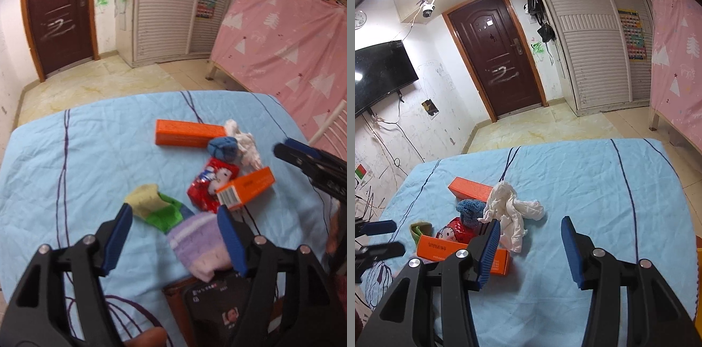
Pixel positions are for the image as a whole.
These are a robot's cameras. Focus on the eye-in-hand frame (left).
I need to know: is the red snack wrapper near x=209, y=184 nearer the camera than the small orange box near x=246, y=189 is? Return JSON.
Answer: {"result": false}
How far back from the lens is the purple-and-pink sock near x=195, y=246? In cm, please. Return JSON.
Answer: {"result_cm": 13}
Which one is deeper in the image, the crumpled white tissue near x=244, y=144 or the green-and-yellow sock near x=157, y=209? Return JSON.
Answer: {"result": "crumpled white tissue"}
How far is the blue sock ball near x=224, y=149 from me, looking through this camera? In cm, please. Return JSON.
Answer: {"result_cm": 18}
